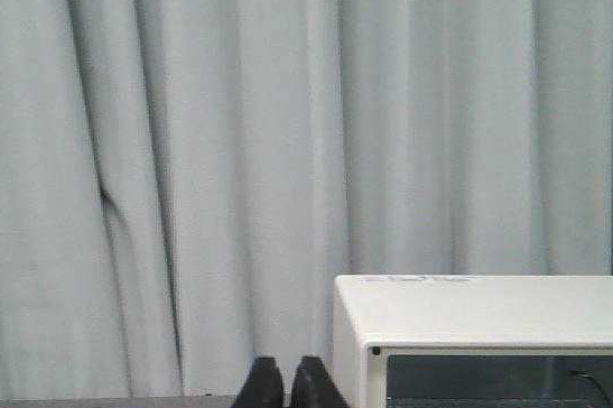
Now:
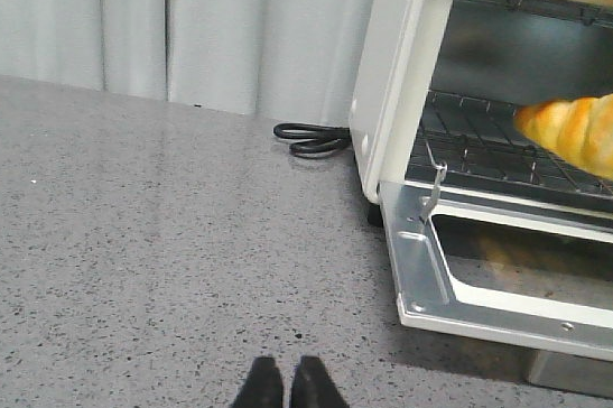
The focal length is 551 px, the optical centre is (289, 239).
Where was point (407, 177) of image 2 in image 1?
out of view
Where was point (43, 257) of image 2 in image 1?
out of view
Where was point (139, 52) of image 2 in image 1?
[157, 362]
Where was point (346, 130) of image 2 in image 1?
hidden
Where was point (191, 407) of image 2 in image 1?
out of view
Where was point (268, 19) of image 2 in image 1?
[256, 319]
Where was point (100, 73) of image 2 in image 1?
[126, 382]
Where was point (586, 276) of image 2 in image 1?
out of view
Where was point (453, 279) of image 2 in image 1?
out of view
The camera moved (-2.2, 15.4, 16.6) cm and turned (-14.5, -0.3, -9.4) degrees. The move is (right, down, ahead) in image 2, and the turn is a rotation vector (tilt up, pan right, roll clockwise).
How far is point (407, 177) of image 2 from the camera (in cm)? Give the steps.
In image 1: out of view, so can't triangulate
Estimated depth: about 41.1 cm
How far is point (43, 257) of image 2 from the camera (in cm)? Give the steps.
In image 1: out of view, so can't triangulate
Estimated depth: about 32.9 cm
